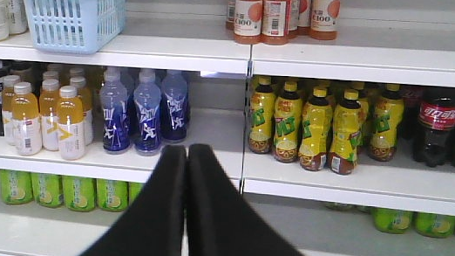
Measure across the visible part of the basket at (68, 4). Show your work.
Real span: about 24.1 cm
Edge pixels: (24, 2), (123, 7)
Span in the image = sqrt((123 - 24)^2 + (7 - 2)^2) = 99 px
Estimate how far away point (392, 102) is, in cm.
103.3
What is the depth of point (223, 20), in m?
1.239
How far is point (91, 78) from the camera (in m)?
1.183
